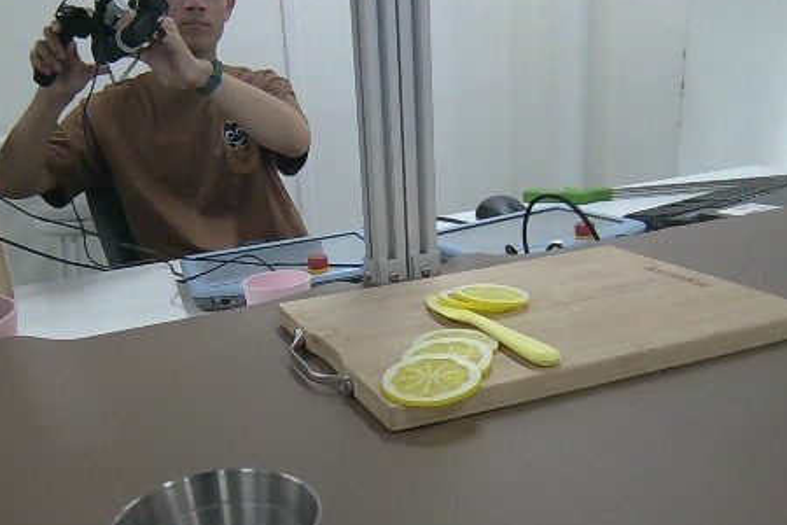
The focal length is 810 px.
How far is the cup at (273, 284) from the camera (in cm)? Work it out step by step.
True span ≈ 7.9 cm
Endpoints: (243, 291), (310, 277)
Apparent span = √((310 − 243)² + (291 − 277)²) = 68 px
Depth = focal length × true span ÷ apparent span = 810 × 7.9 ÷ 68 = 94.1 cm
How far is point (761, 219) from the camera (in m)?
0.893
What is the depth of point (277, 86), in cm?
165.2
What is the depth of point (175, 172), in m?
1.603
